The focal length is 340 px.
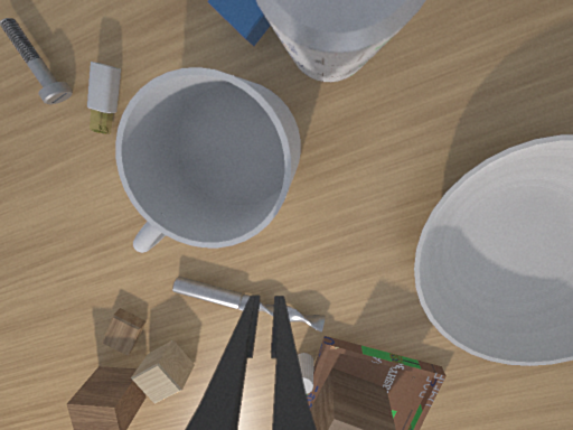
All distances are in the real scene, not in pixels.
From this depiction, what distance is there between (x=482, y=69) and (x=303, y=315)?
206 mm

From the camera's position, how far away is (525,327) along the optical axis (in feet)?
0.786

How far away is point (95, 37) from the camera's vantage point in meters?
0.223

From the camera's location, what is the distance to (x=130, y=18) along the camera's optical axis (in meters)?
0.217

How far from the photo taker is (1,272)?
290 millimetres

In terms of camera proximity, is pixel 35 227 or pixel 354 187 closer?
pixel 354 187

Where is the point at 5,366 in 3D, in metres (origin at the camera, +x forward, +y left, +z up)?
(0.324, 0.270, -0.146)

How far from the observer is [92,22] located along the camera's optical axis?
22.0 centimetres

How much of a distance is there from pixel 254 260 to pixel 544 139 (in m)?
0.198

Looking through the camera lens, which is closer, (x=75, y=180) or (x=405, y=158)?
(x=405, y=158)

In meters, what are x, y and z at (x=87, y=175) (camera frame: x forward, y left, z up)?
(0.254, 0.150, 0.030)

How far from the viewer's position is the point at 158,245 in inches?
10.49

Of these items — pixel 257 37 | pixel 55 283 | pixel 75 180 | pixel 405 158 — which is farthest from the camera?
pixel 55 283

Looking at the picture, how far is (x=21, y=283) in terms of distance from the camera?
0.956 feet

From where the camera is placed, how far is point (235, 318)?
0.919ft

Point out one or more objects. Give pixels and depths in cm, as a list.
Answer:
- block (243, 17): 18.6 cm
- plug (103, 96): 22.0 cm
- mug (206, 157): 23.6 cm
- can (336, 31): 8.9 cm
- cap (307, 370): 26.6 cm

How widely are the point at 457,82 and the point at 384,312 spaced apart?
0.171 meters

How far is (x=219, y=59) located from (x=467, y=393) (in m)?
0.321
